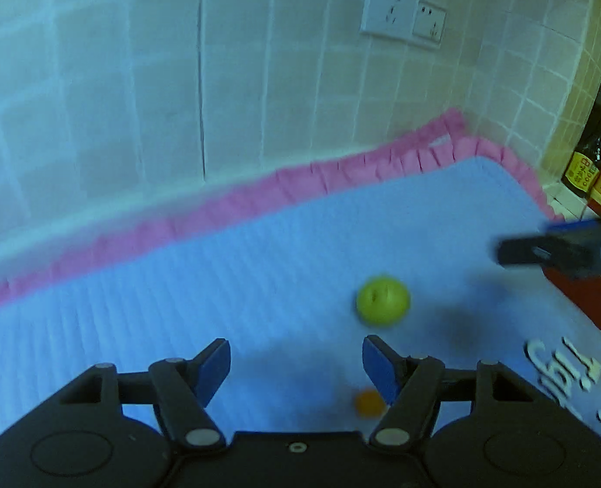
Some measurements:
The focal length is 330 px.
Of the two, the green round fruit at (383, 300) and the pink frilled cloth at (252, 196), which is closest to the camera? the green round fruit
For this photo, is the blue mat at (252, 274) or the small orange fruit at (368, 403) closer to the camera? the small orange fruit
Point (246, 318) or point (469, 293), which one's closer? point (246, 318)
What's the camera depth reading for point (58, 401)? approximately 61 millimetres
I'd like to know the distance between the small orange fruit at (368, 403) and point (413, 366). approximately 135 millimetres
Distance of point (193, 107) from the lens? approximately 322 millimetres
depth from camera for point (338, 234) approximately 368 millimetres
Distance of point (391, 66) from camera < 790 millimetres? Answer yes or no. yes
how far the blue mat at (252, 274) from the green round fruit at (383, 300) approximately 127 millimetres
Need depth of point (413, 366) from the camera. approximately 99 millimetres
